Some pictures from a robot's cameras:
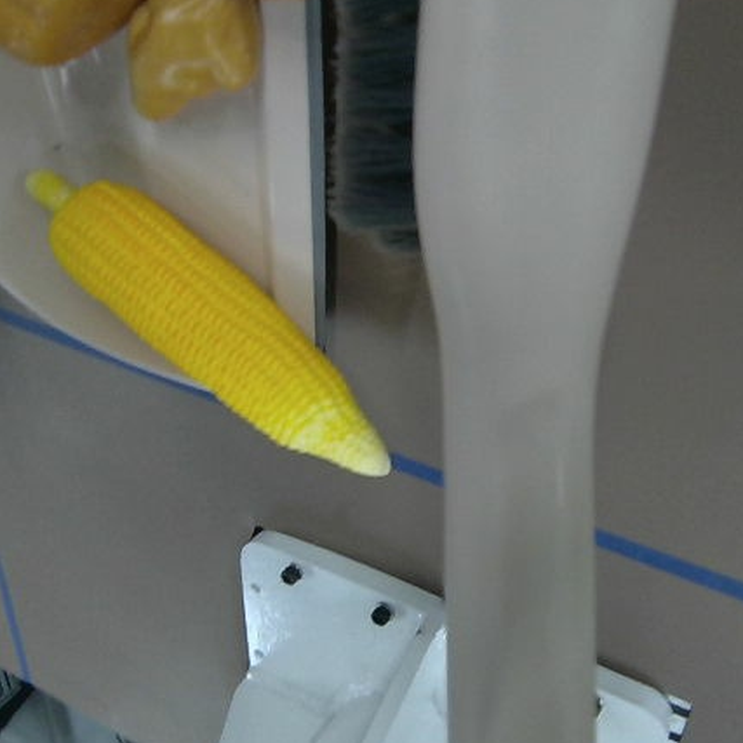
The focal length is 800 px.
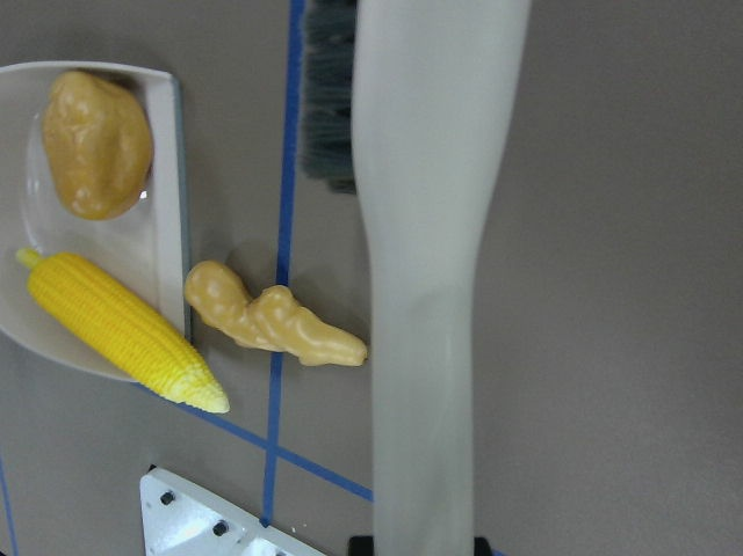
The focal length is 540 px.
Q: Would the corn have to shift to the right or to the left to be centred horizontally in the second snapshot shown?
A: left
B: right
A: B: right
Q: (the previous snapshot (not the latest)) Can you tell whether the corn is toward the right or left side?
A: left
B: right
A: A: left
